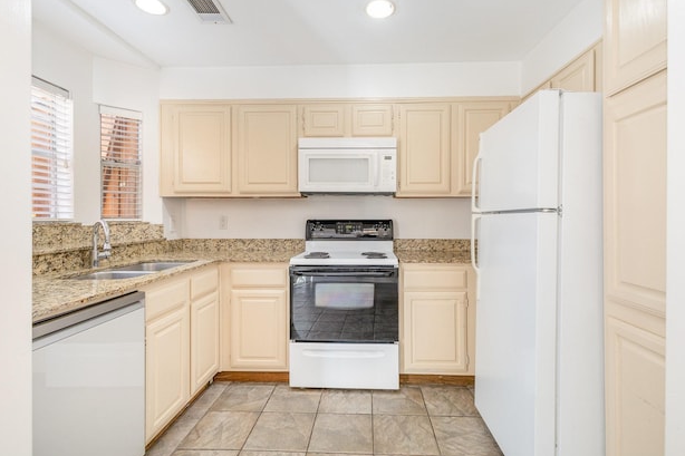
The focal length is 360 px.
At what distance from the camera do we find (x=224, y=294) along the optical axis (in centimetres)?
259

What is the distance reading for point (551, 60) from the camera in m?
2.32

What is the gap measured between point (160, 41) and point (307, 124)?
1.14 meters

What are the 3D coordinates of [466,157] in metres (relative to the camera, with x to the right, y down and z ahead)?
(0.94, -0.53, 2.72)

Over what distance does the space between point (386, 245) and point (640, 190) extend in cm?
197

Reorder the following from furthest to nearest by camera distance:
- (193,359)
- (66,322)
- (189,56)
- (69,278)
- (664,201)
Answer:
(189,56) → (193,359) → (69,278) → (66,322) → (664,201)

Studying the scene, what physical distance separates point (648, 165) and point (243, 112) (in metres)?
2.52

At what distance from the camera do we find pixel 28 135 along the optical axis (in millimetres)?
687

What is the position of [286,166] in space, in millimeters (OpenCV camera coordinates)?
(-438, -477, 2780)

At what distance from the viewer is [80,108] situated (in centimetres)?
243

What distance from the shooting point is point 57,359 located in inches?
48.5

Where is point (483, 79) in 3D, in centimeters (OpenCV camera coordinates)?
(108, -114, 277)

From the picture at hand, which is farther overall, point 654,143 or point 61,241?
point 61,241

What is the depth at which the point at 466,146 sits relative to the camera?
8.94ft

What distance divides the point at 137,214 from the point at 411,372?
2.41 m

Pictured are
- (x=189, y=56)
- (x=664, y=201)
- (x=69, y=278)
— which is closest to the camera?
(x=664, y=201)

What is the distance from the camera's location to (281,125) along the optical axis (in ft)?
9.15

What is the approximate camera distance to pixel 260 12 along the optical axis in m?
2.10

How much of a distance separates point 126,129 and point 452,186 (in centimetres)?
254

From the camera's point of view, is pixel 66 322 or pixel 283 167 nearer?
pixel 66 322

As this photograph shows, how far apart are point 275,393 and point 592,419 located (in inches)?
72.0

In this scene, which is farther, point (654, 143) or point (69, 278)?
point (69, 278)

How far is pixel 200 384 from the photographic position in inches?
90.4
